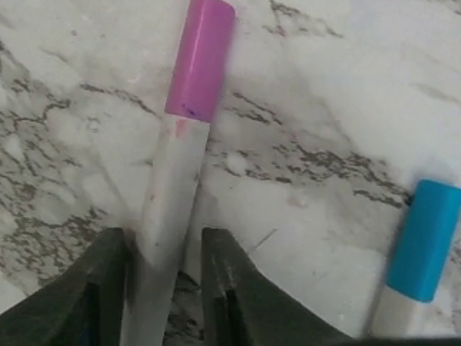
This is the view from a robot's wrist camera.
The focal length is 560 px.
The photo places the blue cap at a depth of 0.143 m.
